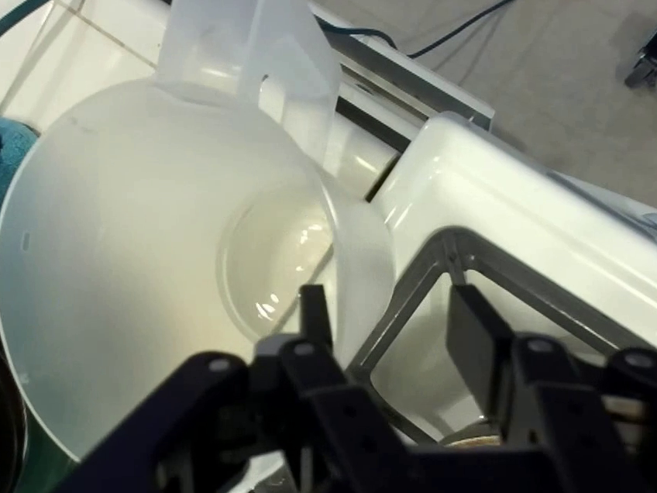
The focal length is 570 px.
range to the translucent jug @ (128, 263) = 24.1cm
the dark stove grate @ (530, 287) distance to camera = 34.4cm
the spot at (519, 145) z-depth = 123.8cm
